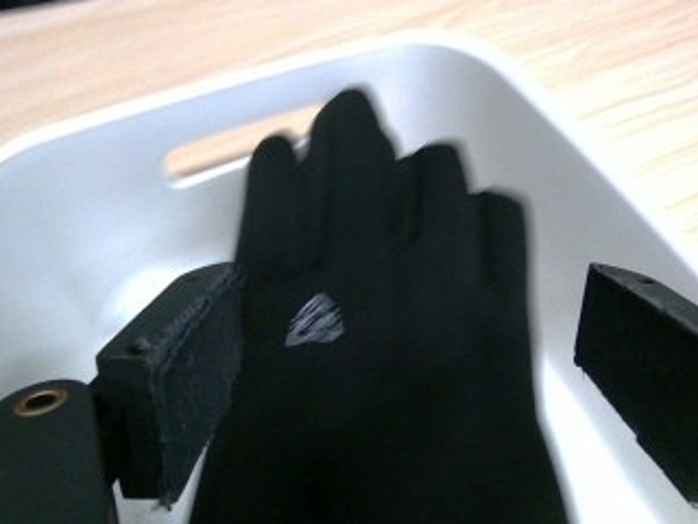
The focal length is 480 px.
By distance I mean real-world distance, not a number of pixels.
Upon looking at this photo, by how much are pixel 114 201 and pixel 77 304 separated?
0.168 ft

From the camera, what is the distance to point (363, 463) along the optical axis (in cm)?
17.2

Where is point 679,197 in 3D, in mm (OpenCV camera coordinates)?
(207, -40, 286)

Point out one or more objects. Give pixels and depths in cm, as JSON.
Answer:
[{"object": "glove", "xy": [387, 328], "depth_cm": 19.9}]

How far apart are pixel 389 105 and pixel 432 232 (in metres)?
0.062

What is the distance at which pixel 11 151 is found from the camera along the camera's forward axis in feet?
0.493

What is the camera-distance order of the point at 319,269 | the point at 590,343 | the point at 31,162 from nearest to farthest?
the point at 590,343
the point at 31,162
the point at 319,269

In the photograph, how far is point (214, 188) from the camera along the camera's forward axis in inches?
8.09

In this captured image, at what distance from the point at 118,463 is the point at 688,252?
0.566 feet

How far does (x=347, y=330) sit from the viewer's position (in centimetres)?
19.9

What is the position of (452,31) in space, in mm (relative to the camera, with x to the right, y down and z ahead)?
(75, -166, 338)

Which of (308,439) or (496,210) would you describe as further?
(496,210)

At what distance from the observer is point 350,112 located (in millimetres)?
220

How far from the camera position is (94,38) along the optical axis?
31.2 centimetres

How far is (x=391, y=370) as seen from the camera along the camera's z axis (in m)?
0.191

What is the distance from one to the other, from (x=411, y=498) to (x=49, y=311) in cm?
15.2

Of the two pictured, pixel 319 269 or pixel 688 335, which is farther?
pixel 319 269

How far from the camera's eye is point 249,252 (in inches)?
8.21
